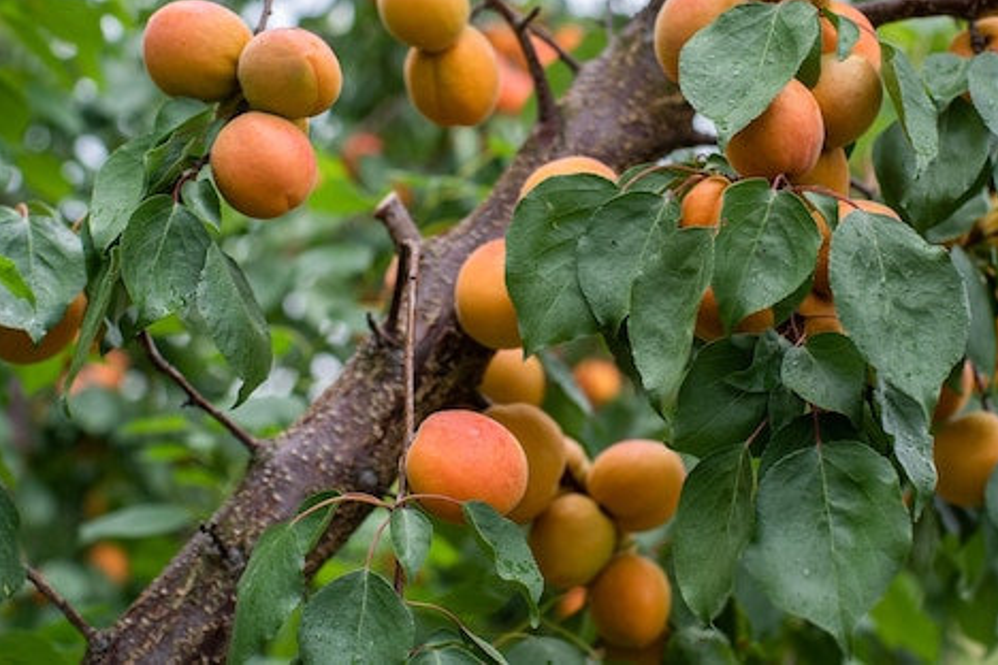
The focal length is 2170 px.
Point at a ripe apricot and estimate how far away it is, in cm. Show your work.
Pixel: (465, 463)
Endpoints: (408, 452), (525, 476)
Size in the image = sqrt((525 - 408)**2 + (476 - 452)**2) = 119 px
Real size ~ 4.6 cm
Depth = focal length * real size / size in the image = 2170 * 4.6 / 119 = 83.9 cm
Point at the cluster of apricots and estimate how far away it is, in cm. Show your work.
Pixel: (559, 506)
Endpoints: (429, 416), (670, 587)
Size in the image = sqrt((670 - 429)**2 + (587 - 416)**2) = 296 px
Real size ~ 13.2 cm
Depth = focal length * real size / size in the image = 2170 * 13.2 / 296 = 96.8 cm
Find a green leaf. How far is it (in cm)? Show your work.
Pixel: (828, 533)
Endpoints: (819, 625), (841, 442)
Size in the image = sqrt((841 - 819)**2 + (625 - 442)**2) = 184 px
Real size ~ 6.6 cm
Depth = focal length * real size / size in the image = 2170 * 6.6 / 184 = 77.8 cm
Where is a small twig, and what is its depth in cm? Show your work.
Pixel: (197, 395)
Endpoints: (139, 339), (256, 452)
Size in the image = sqrt((256 - 139)**2 + (452 - 339)**2) = 163 px
Real size ~ 6.8 cm
Depth = focal length * real size / size in the image = 2170 * 6.8 / 163 = 90.5 cm
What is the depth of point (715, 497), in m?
0.806
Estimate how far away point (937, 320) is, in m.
0.780
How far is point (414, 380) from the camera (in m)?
0.948
